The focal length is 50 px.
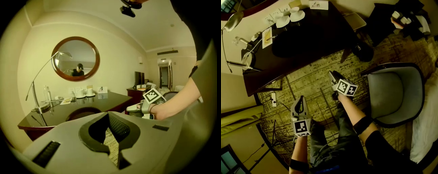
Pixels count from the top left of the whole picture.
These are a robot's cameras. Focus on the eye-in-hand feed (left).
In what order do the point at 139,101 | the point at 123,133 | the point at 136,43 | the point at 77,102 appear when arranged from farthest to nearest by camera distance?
the point at 136,43 > the point at 139,101 > the point at 77,102 > the point at 123,133

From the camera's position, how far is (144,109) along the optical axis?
0.191 metres

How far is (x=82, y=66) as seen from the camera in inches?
29.40

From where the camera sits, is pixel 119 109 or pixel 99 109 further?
pixel 119 109

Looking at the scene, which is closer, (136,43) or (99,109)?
(99,109)

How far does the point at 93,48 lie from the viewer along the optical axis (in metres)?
0.812

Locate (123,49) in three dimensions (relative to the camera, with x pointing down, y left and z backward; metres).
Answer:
(-1.053, -0.455, -1.256)

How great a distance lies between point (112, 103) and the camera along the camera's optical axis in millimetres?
487

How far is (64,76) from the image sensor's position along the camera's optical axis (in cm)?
60.1

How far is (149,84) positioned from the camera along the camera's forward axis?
1.705m

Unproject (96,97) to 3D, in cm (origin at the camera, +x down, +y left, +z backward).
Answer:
(15.2, 13.9, -65.8)

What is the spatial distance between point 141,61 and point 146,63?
39.73 inches

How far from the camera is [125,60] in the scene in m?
1.312

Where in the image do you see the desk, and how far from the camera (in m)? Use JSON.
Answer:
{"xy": [102, 101], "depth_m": 0.532}

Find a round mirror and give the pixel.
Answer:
(75, 58)

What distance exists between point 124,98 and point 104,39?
1271 mm

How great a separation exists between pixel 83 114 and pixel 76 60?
2.572ft

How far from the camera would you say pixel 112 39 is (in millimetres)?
1038

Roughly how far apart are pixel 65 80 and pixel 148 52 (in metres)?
4.231
